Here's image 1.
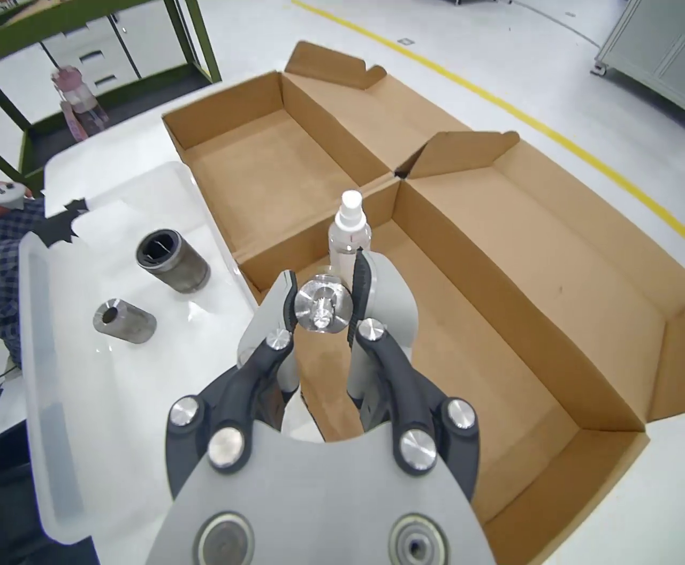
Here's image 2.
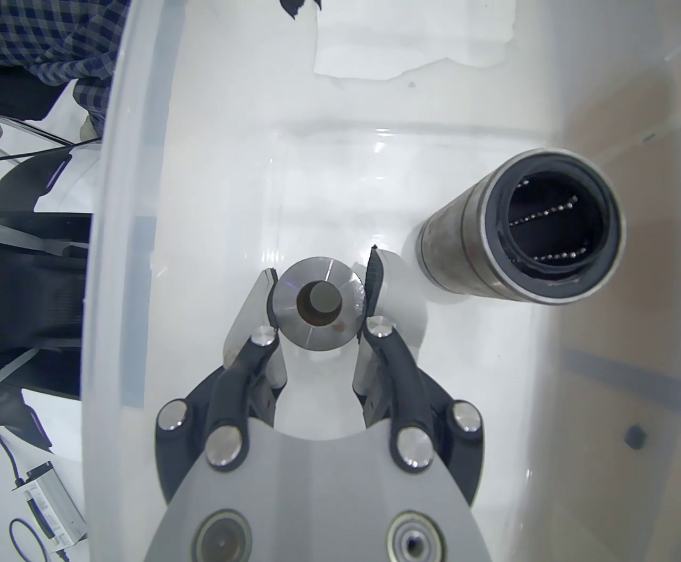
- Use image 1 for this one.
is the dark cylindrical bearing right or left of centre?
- left
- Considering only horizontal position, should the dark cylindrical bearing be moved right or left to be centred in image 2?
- left
